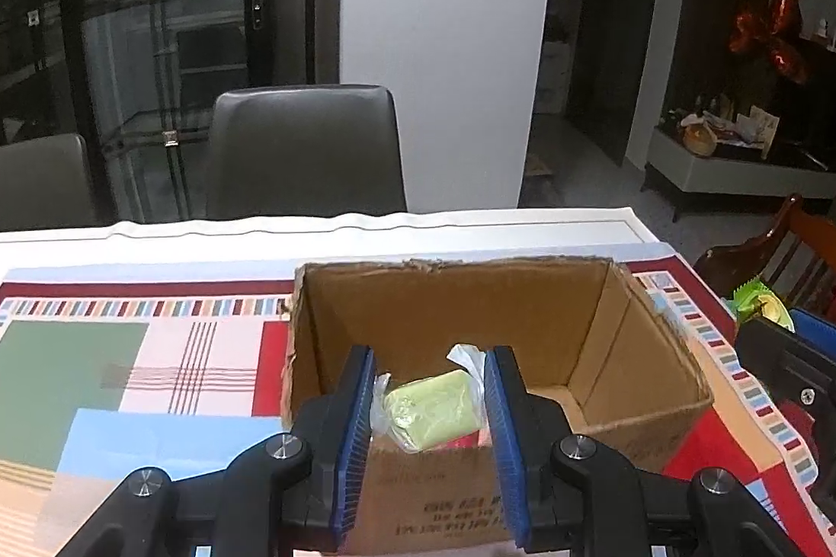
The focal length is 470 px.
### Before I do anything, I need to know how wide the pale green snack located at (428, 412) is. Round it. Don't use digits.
Two centimetres

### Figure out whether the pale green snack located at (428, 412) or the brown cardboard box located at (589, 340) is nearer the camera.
The pale green snack

